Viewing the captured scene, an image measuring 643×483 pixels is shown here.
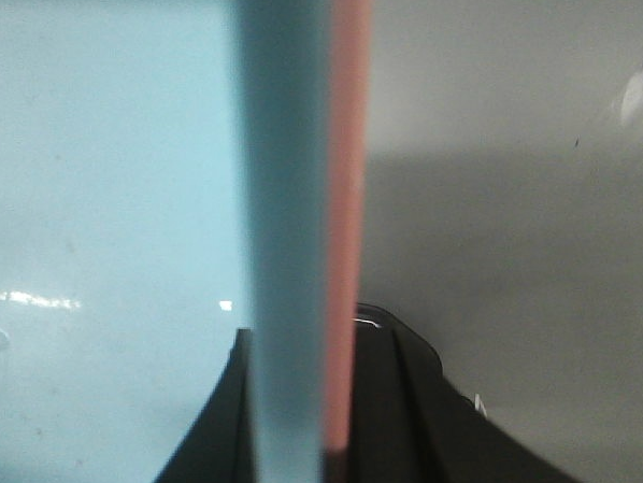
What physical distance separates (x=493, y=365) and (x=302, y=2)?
962 millimetres

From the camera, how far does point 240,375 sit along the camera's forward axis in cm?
9.7

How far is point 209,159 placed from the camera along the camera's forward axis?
16.6 centimetres

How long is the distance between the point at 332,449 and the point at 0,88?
15.0 centimetres

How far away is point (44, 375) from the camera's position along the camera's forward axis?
0.617ft

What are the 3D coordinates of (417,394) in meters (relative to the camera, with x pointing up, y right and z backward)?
(-0.025, 0.016, -0.088)

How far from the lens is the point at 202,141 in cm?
16.5

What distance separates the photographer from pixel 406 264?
1024mm

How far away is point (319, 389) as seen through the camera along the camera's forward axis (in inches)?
3.58

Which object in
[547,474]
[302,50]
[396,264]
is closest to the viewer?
[547,474]

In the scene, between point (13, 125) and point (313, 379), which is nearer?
point (313, 379)

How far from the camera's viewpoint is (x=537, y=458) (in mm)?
72

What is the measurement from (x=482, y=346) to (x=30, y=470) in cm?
91.6

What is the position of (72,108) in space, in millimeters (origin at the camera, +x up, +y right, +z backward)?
(41, -76, -162)

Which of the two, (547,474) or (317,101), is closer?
(547,474)

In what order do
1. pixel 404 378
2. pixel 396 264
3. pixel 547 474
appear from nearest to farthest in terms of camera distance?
pixel 547 474 → pixel 404 378 → pixel 396 264

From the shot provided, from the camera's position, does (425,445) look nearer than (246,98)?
Yes

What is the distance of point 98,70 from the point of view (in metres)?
0.16

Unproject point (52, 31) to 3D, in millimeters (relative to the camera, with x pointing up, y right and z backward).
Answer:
(62, -80, -156)

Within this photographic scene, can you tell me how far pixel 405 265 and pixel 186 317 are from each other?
86.9 cm

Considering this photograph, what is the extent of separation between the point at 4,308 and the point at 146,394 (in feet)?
0.18

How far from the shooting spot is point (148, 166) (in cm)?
16.9

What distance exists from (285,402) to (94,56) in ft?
0.39
